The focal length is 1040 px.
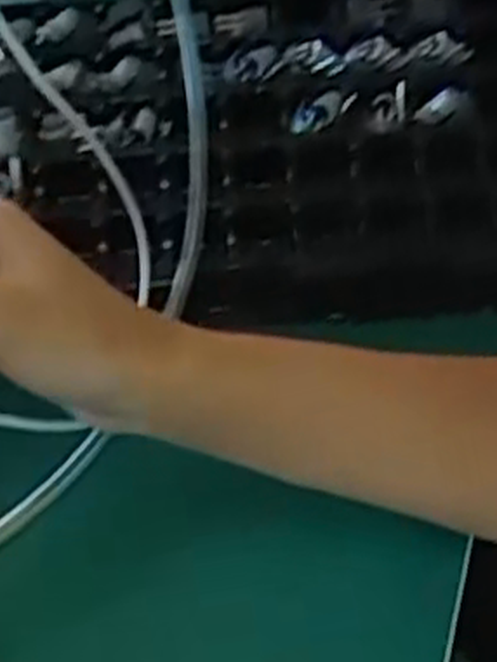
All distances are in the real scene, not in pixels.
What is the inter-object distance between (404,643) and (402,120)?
0.264m

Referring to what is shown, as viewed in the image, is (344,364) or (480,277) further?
(480,277)

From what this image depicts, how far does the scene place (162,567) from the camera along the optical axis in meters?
0.456

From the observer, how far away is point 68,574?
0.449 meters

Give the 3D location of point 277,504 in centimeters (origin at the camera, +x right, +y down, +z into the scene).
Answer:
(1.3, 7.8, 46.1)

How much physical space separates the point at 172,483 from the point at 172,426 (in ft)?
0.202

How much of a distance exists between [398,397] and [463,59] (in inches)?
8.78

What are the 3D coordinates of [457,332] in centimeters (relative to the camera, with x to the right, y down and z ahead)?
(10.3, 0.2, 52.4)

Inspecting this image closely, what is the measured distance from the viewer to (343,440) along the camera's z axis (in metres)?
0.417

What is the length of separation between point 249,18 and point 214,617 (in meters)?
0.327

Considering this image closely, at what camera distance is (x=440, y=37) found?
573 mm

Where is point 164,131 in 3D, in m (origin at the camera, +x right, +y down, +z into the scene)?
(-0.044, -0.100, 0.551)

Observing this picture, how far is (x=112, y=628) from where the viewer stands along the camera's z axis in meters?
0.449

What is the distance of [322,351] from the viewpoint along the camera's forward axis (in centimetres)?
41.8

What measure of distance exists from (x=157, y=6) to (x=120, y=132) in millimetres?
88

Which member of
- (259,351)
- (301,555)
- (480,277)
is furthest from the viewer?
(480,277)

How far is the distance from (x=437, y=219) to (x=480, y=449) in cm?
13.9

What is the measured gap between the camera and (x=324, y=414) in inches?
16.26

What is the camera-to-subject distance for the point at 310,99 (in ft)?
1.823

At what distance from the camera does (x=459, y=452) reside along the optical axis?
0.424m

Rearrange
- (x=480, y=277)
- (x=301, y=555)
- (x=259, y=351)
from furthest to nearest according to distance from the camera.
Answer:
(x=480, y=277) > (x=301, y=555) > (x=259, y=351)
